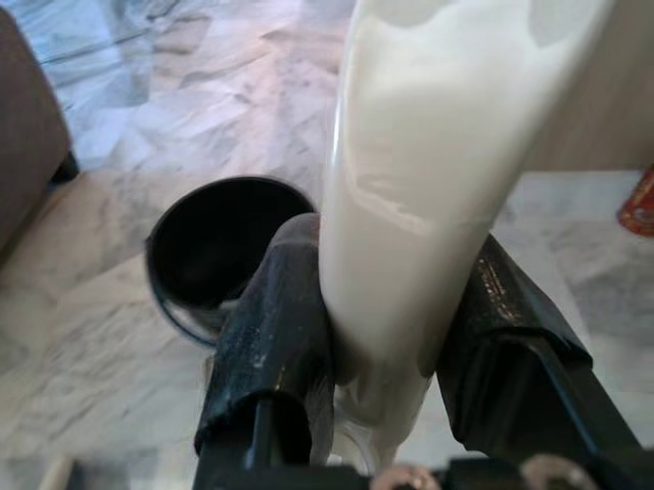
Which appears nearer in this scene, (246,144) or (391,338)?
(391,338)

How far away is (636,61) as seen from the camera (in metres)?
0.856

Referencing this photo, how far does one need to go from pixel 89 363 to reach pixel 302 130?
33.29 inches

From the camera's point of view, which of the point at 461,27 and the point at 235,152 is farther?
the point at 235,152

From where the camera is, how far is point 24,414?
79.6cm

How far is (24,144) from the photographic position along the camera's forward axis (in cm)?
93.8

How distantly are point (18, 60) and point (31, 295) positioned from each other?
52.8 centimetres

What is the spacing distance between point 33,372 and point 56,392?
0.076 metres

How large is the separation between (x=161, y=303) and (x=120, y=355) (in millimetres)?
274

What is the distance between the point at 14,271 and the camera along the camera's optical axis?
3.233ft

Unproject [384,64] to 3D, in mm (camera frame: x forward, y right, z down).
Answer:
(80, 11, -34)

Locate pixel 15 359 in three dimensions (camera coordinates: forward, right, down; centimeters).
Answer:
(85.6, -65.5, 24.9)

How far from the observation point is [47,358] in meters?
0.852

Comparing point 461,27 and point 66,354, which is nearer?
point 461,27

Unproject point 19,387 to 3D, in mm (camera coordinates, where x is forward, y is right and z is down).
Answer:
(825, -622, 295)

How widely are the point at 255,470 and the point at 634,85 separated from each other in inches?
44.36

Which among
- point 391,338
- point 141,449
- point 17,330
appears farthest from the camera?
point 17,330

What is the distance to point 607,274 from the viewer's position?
2.915 ft

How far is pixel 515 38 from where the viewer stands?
2.60 inches

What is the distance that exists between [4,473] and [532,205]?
4.027 ft

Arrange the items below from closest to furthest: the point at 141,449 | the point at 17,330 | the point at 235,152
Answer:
1. the point at 141,449
2. the point at 17,330
3. the point at 235,152

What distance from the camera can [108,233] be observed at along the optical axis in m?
1.046

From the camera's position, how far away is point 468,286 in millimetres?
66
